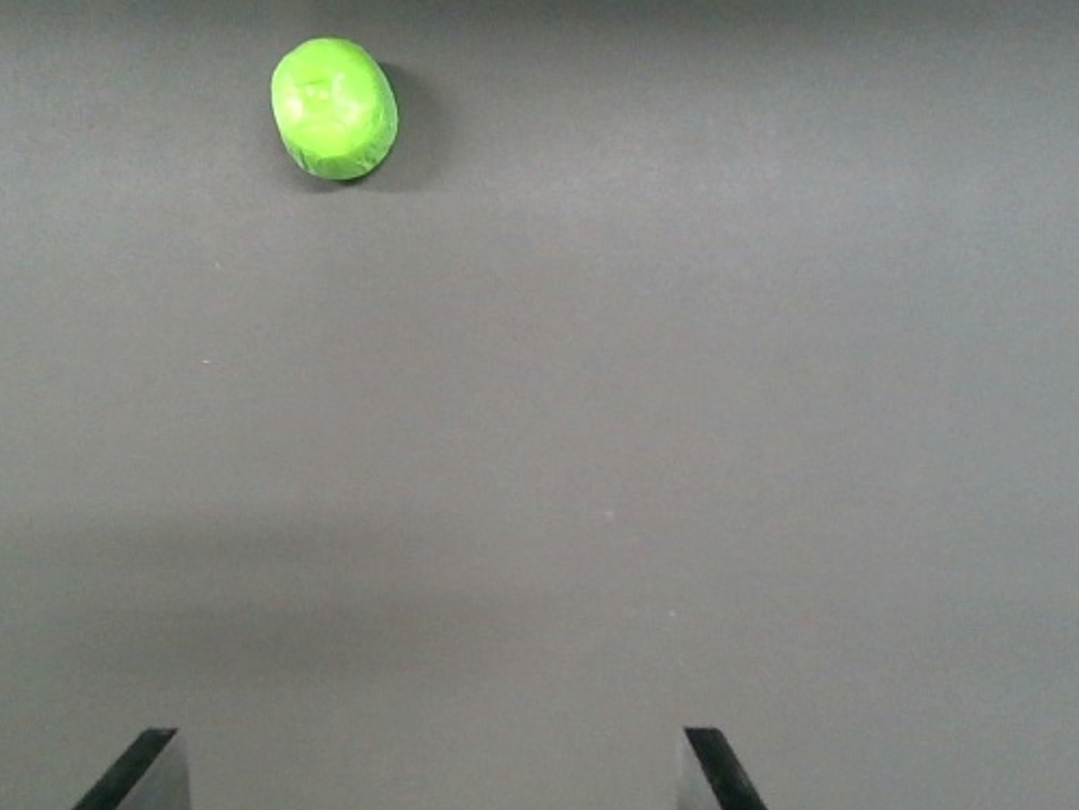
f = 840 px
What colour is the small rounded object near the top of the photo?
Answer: It is bright green.
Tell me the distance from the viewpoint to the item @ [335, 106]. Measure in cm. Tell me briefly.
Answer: The item @ [335, 106] sits about 45.6 cm away.
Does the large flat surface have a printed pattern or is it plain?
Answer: It is plain, with just a few tiny pale specks.
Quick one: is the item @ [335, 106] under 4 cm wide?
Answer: no
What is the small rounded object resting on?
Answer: A plain grey surface.
